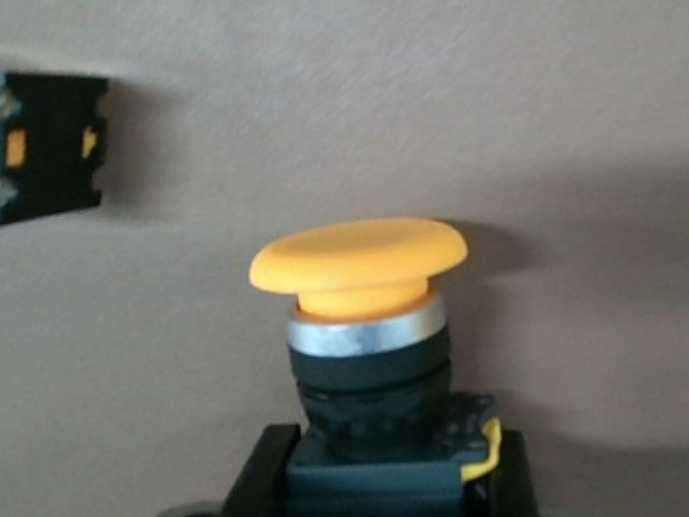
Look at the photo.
> In this picture, how far from the camera is the point at x=683, y=207? Measure in cm. No need to be exact. Just the number.
14
> Locate the button with one point. Write 'can't see it' for anything that's not in the picture.
x=363, y=311
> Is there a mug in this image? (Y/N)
N.
